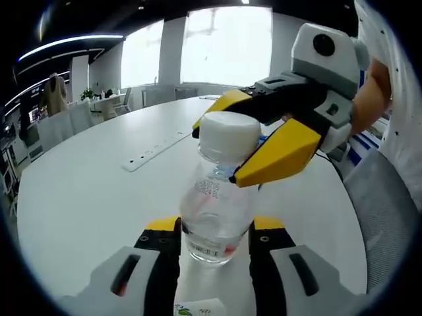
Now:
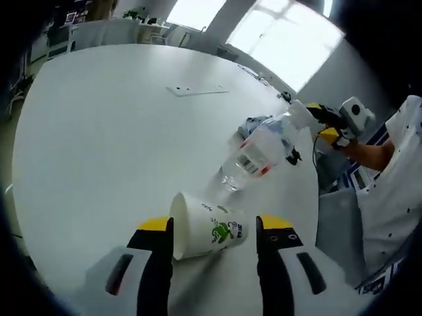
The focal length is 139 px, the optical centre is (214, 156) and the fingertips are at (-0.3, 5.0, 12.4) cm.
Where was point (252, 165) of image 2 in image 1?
[207, 250]
